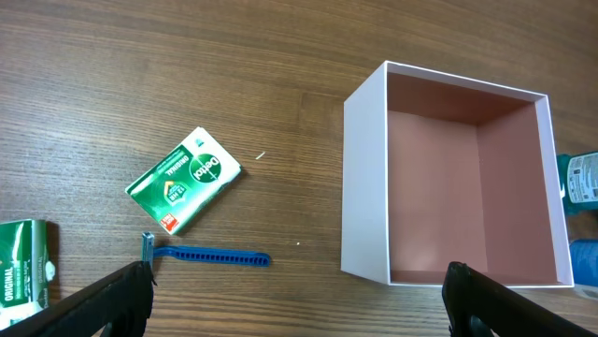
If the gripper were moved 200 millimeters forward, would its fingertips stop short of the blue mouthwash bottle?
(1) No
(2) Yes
(2) Yes
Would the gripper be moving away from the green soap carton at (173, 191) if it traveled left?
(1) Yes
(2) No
(2) No
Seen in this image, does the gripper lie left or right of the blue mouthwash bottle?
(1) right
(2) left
(2) left
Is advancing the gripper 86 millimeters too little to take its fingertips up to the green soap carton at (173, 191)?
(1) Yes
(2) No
(1) Yes
